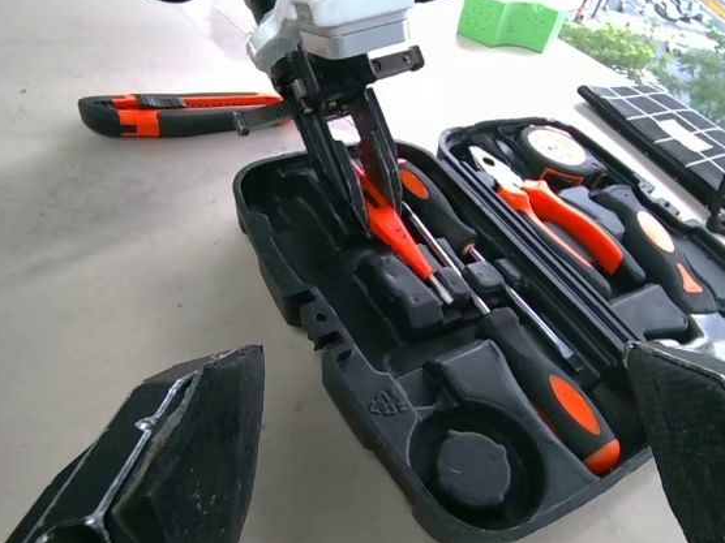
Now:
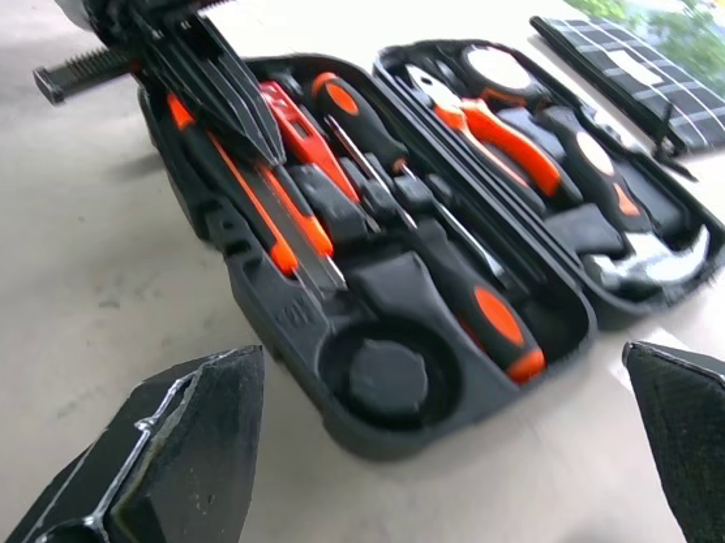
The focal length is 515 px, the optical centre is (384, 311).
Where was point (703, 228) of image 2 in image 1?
out of view
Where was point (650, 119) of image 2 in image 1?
[703, 187]
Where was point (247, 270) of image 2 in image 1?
[340, 361]
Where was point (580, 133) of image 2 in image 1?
[641, 212]
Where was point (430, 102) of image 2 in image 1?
[494, 183]
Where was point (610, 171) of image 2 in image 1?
[672, 249]
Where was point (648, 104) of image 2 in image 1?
[700, 172]
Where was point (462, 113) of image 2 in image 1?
[524, 194]
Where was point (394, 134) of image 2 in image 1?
[463, 218]
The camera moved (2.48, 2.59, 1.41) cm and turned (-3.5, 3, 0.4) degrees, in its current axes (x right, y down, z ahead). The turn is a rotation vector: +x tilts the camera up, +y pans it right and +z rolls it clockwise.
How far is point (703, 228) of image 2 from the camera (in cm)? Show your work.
Match in image 1: out of view, so can't triangulate
Depth by eye ≈ 30.8 cm
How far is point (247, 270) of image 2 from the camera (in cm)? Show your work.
Match in image 1: (340, 361)
Lens distortion: small
Corrected for the turn = (340, 361) rotated by (3.5, -3, -0.4) degrees = (313, 330)
Parallax in x = 313 - 247 = 66 px
Pixels from centre = 313 - 384 = -71 px
Depth = (focal length · move right - pixels from centre · move ahead) / parallax = (515 · 2.48 - (-71) · 1.41) / 66 = (1277.2 - (-100.11)) / 66 = 1377.31 / 66 = 20.9 cm
